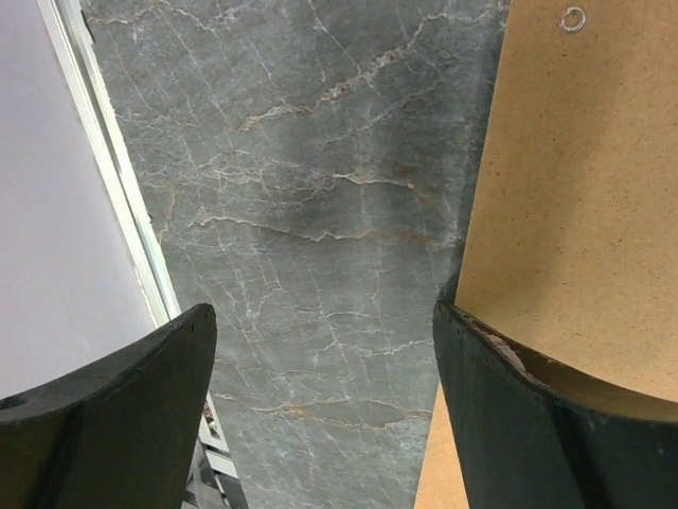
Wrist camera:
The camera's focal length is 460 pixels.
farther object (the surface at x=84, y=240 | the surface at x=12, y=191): The surface at x=84, y=240
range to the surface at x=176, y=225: 18.2cm
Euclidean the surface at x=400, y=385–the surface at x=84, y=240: 19.3cm
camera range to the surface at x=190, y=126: 15.4cm
